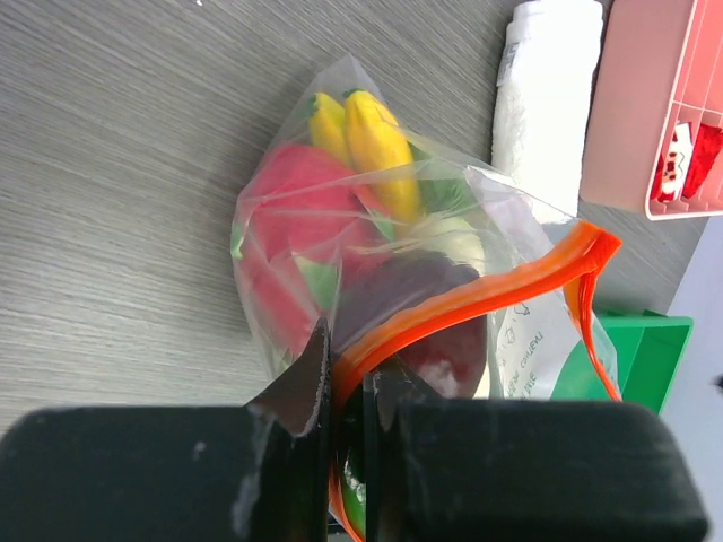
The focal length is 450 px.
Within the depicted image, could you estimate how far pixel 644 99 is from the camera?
430mm

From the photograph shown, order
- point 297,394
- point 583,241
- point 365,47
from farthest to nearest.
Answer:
point 365,47, point 583,241, point 297,394

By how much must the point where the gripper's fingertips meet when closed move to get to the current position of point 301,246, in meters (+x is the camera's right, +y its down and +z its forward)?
(-0.028, -0.032, 0.074)

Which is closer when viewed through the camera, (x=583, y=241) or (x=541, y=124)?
(x=583, y=241)

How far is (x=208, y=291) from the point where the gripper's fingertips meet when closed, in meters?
0.18

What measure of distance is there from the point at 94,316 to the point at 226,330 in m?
0.08

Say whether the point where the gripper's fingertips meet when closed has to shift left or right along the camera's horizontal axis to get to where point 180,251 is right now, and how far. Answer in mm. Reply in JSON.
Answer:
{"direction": "left", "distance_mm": 111}

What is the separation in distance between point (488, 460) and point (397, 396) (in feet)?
0.17

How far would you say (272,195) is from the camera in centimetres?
24.8

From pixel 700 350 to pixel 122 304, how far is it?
89.8cm

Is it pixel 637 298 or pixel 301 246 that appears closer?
pixel 301 246

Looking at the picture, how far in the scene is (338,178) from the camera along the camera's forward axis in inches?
9.70

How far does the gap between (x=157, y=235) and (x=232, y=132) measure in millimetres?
78

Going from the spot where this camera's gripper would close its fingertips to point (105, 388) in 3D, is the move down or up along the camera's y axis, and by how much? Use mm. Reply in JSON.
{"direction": "down", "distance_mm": 54}

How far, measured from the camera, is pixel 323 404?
0.08 meters

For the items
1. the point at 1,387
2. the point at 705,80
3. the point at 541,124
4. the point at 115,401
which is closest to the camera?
the point at 1,387

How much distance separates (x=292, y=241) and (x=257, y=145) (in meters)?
0.10

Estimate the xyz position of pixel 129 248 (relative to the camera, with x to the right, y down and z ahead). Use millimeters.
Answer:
(-138, -14, 261)

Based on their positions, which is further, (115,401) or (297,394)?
(115,401)

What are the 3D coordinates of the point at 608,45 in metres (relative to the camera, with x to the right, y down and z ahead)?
(0.257, -0.238, 0.459)

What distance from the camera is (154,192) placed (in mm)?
260

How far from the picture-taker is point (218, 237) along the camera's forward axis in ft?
0.95

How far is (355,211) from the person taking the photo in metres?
0.24

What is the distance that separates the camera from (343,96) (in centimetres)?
28.8

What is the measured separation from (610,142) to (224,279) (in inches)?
16.35

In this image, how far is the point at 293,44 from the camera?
0.28m

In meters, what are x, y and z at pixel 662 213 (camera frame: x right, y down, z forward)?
(0.320, -0.064, 0.468)
